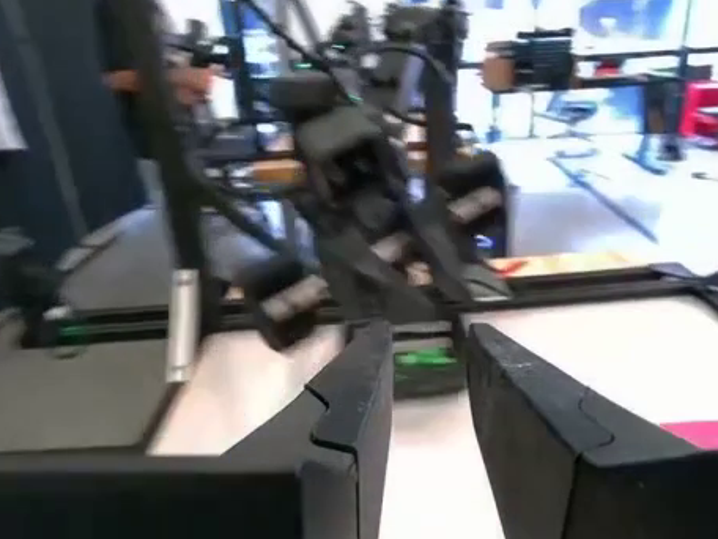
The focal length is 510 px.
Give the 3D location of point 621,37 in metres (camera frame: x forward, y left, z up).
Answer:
(3.993, -2.128, 1.884)

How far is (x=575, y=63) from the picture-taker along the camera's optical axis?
3.81 m

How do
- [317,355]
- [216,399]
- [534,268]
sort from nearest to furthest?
[216,399]
[317,355]
[534,268]

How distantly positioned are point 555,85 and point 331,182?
400.4 centimetres

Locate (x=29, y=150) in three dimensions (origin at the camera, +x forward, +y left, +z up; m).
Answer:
(3.078, 1.901, 0.689)

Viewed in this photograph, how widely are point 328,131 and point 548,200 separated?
3.71m

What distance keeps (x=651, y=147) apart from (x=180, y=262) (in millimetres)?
4520

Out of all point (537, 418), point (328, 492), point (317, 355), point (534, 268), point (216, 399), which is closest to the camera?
point (328, 492)

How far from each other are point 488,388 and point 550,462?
0.02m

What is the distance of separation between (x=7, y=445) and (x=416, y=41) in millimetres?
618

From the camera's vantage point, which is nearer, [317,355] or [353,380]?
[353,380]

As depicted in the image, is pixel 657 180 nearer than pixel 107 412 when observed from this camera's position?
No

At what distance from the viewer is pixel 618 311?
713mm

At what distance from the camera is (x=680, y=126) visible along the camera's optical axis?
156.58 inches

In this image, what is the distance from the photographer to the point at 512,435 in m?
0.08

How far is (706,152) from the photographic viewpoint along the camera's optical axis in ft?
13.13

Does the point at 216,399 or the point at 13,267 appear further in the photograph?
the point at 13,267

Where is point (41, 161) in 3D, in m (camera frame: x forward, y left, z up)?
(3.156, 1.876, 0.641)

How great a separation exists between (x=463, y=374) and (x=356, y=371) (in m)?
0.52

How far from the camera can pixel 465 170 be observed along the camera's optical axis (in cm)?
32.4

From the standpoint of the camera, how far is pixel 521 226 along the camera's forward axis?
3.29m

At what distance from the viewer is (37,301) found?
75.6cm

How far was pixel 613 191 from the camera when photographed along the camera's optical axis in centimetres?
374.7
